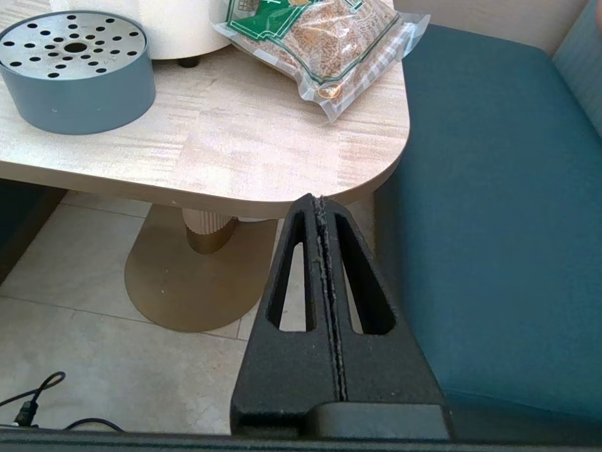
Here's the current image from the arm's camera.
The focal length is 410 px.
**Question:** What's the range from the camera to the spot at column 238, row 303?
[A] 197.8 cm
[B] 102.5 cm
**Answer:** [B] 102.5 cm

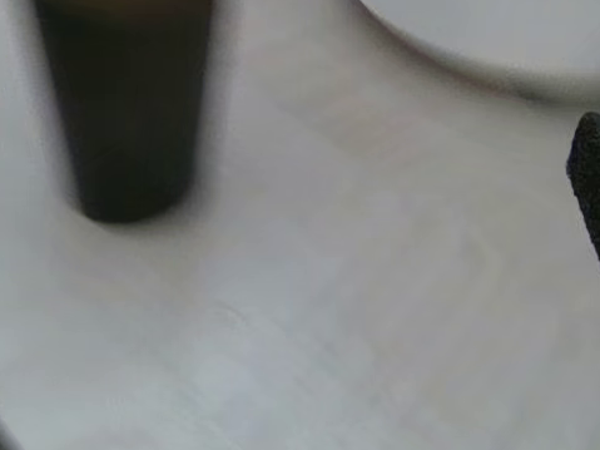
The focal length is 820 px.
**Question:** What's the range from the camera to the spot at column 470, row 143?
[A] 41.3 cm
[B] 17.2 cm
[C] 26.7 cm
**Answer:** [A] 41.3 cm

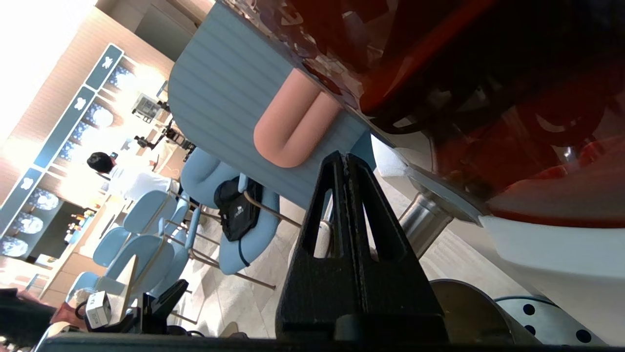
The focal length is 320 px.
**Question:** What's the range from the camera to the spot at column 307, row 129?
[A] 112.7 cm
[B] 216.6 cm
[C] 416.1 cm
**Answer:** [A] 112.7 cm

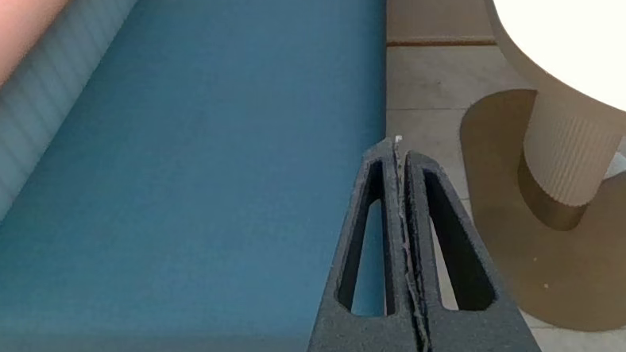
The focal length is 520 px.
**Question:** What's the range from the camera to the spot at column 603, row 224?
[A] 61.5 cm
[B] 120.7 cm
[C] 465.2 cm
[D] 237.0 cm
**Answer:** [B] 120.7 cm

